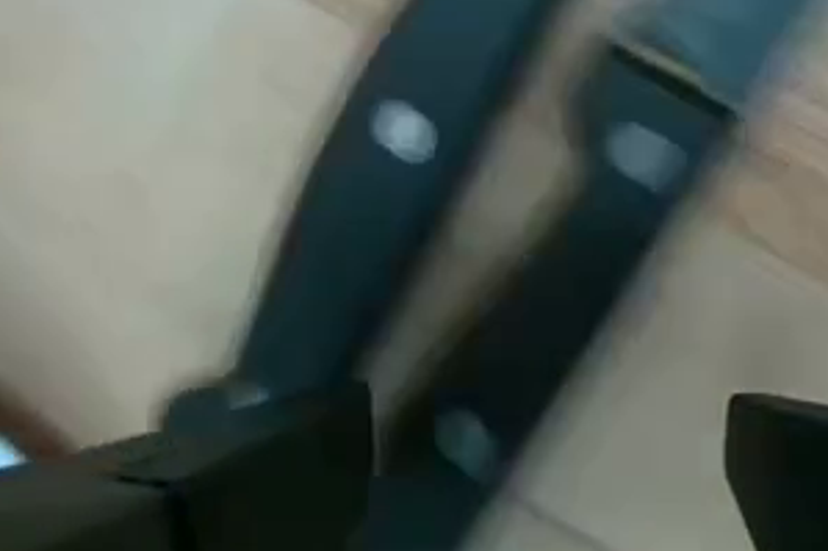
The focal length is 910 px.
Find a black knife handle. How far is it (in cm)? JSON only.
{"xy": [458, 45], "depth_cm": 10.9}
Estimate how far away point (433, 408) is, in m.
0.12
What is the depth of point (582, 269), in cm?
11.0
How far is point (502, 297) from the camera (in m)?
0.11
